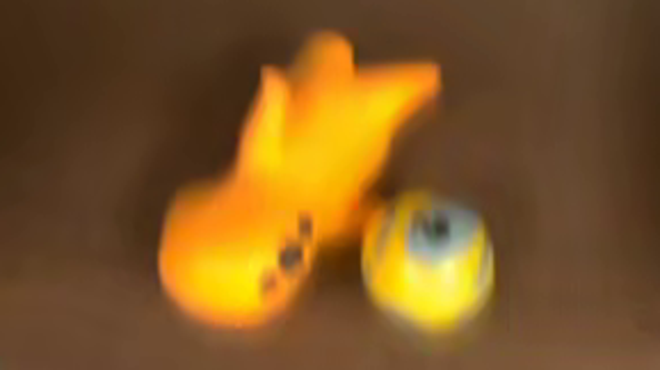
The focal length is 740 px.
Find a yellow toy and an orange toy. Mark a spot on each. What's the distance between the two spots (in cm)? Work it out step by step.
Yellow toy: at (428, 243), depth ≈ 31.1 cm
Orange toy: at (250, 220), depth ≈ 31.0 cm
Gap in the image plane ≈ 7.5 cm
Depth gap = 31.1 − 31.0 = 0.1 cm
Total distance = √(gap in the image plane² + depth gap²) = √(7.5² + 0.1²) = 7.5 cm
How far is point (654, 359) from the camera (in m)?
0.34
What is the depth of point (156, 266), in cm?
36.4
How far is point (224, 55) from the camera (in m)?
0.43
